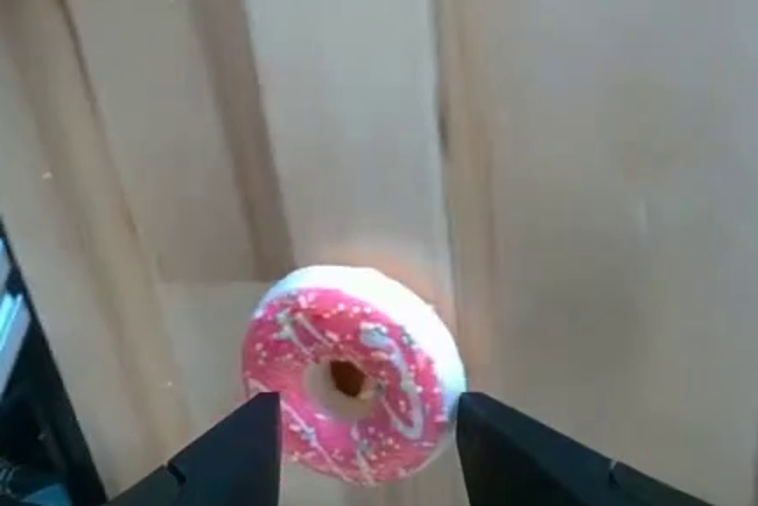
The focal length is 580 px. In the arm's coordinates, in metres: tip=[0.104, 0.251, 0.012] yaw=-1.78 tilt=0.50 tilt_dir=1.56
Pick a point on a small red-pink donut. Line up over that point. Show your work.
Small red-pink donut: pixel (352, 394)
Spot straight below the gripper: (388, 406)
Offset right in the image ≈ -0.009 m
Offset up in the image ≈ -0.002 m
Image right, in the arm's axes = (cos(yaw), sin(yaw)) = (cos(-1.78), sin(-1.78)) = (-0.208, -0.978)
Image up, in the arm's axes = (-sin(yaw), cos(yaw)) = (0.978, -0.208)
Move = offset right × image right + offset up × image up = -0.009 × (-0.208, -0.978) + (-0.002) × (0.978, -0.208) = (0.000, 0.009) m
New position = tip + move = (0.104, 0.251) + (0.000, 0.009) = (0.104, 0.260) m
Length of the move = √(0.000² + 0.009²) = 0.009 m
Lined up before moving (within 0.02 m)? 0.009 < 0.02, so yes
